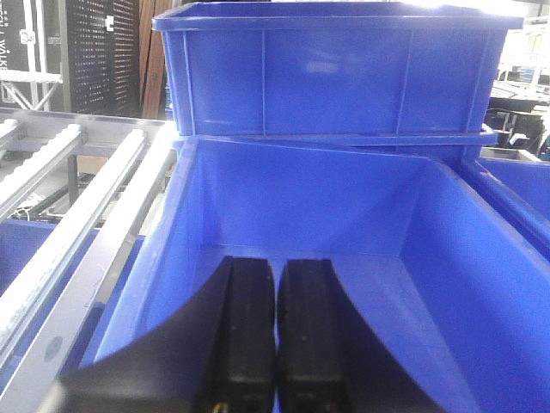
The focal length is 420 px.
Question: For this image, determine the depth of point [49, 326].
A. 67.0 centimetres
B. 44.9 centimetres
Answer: B

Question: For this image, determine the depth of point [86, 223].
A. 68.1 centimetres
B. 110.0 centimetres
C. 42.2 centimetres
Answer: A

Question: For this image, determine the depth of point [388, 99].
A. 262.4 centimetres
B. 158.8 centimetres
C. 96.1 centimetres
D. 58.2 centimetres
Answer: D

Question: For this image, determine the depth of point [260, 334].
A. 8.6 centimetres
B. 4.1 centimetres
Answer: A

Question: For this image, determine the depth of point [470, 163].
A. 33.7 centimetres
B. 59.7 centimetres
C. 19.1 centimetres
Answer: B

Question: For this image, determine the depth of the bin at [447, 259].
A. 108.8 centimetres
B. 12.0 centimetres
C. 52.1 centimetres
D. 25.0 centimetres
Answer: C

